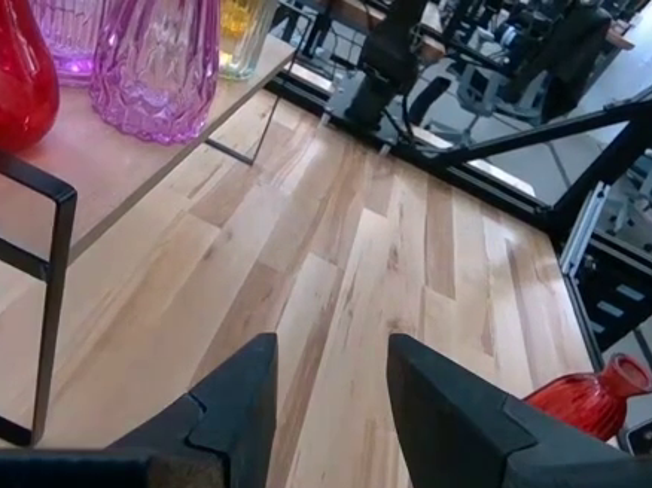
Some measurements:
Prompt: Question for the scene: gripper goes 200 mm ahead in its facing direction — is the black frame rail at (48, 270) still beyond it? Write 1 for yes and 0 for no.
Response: 0

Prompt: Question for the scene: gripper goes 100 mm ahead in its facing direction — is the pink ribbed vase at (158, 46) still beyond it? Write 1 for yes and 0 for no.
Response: 1

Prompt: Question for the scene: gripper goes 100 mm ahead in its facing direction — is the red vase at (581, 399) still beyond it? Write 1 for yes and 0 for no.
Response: 1

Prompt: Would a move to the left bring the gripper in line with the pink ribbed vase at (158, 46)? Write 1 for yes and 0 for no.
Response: 1

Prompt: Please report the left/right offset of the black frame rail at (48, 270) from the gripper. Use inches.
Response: The side-to-side move that centers the gripper on the black frame rail at (48, 270) is 4.2 in to the left.

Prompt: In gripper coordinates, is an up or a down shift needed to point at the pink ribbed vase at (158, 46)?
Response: For pointing at the pink ribbed vase at (158, 46), the required vertical shift in the gripper's frame is up.

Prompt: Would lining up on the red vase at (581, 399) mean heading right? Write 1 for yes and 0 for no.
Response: 1

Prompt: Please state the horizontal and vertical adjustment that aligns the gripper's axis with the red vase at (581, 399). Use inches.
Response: Aligning the claw with the red vase at (581, 399) in the gripper's frame takes 8.9 in to the right and 7.1 in down.

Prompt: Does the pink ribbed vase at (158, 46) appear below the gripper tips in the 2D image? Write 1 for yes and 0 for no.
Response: 0.

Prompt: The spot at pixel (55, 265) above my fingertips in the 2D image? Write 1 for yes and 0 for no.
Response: 1.

